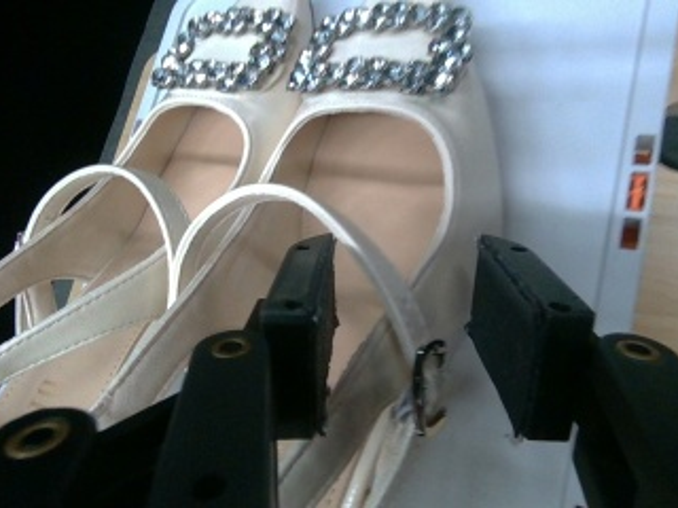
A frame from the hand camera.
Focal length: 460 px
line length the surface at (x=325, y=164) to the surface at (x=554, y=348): 5 in
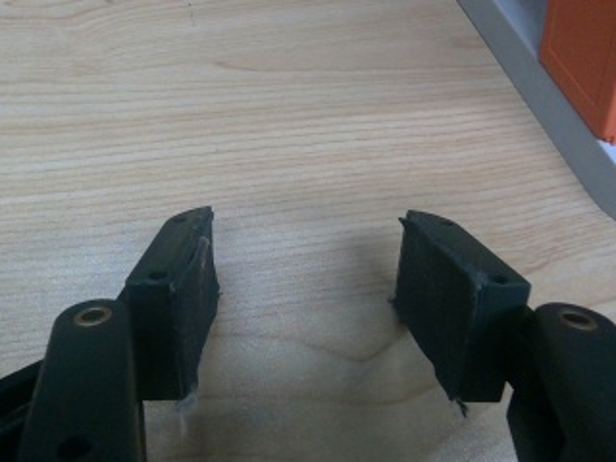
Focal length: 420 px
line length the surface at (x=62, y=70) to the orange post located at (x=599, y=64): 7 in
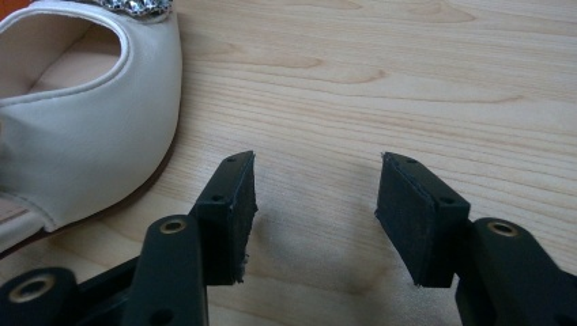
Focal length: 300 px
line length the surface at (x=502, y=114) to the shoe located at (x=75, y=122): 7 in
